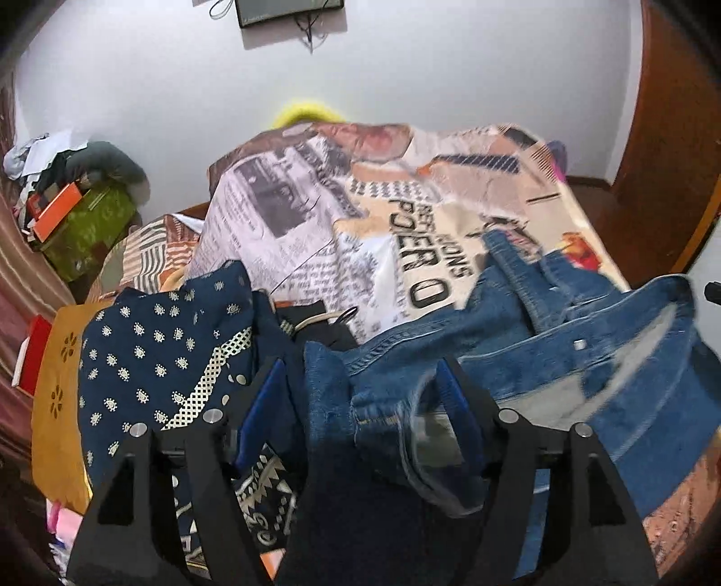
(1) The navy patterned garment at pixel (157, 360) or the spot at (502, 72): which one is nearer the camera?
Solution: Closer: the navy patterned garment at pixel (157, 360)
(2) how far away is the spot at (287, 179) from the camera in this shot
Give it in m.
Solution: I'd estimate 0.388 metres.
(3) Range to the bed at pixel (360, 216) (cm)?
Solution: 37.0 centimetres.
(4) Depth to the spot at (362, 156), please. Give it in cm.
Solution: About 45.7 centimetres from the camera.
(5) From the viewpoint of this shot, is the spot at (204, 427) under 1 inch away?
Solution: No
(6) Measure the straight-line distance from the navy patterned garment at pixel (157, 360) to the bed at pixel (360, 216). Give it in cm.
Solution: The distance is about 29.9 centimetres.
